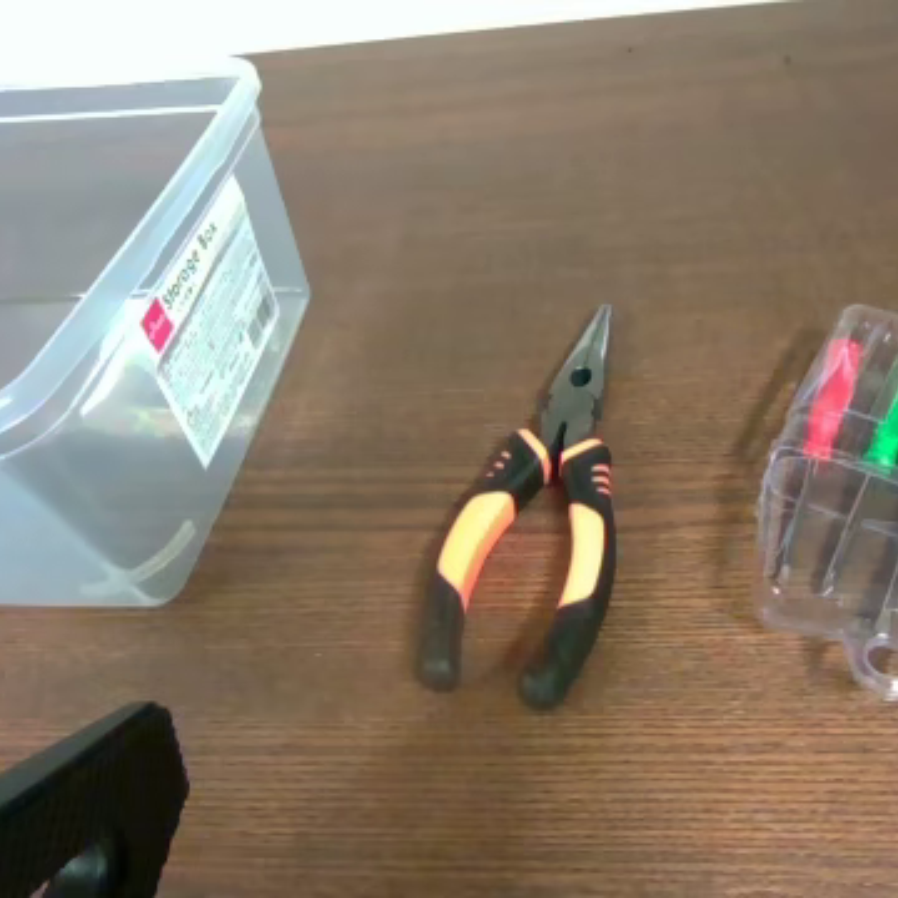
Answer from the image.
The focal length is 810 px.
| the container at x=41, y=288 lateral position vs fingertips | 0.248 meters to the left |
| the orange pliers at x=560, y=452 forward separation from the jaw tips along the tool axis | 0.180 meters |
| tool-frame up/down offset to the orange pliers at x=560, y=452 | 0.046 meters down |
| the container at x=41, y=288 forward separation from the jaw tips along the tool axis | 0.306 meters |
